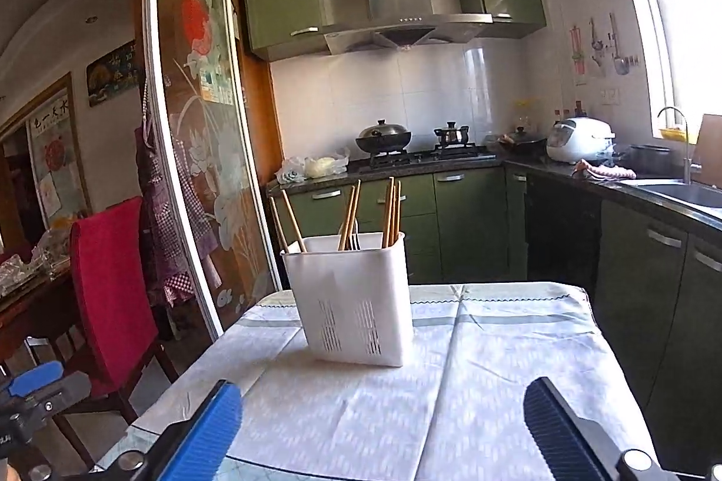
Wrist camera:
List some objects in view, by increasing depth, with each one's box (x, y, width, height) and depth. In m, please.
red chair: [54, 197, 125, 270], 1.024 m
white rice cooker: [547, 117, 68, 46], 1.338 m
small cooking pot: [356, 119, 55, 35], 1.877 m
small cooking pot: [434, 121, 35, 26], 1.970 m

